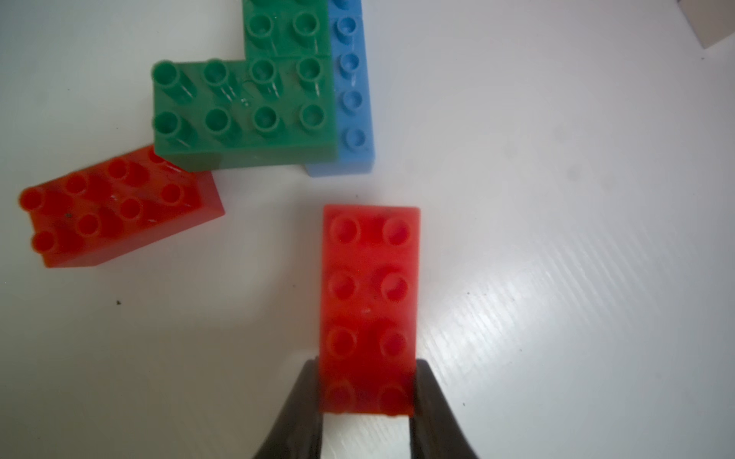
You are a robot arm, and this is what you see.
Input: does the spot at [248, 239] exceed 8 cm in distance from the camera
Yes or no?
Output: Yes
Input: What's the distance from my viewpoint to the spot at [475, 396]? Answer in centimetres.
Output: About 12.6 cm
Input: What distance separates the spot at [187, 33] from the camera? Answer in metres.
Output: About 0.130 m
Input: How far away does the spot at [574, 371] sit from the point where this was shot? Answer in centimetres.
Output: About 12.9 cm
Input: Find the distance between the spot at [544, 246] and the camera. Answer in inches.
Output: About 5.3 in
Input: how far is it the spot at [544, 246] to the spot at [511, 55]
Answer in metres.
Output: About 0.099 m
